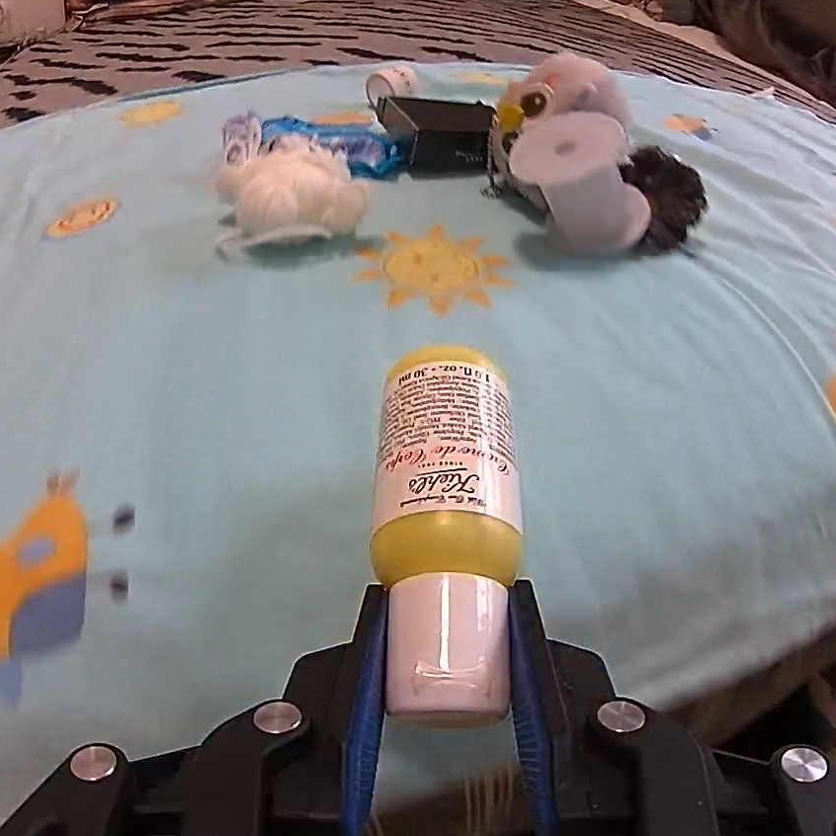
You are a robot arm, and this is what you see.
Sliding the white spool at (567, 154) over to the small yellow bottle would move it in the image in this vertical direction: down.
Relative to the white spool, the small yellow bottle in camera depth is closer.
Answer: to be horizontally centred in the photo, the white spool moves left.
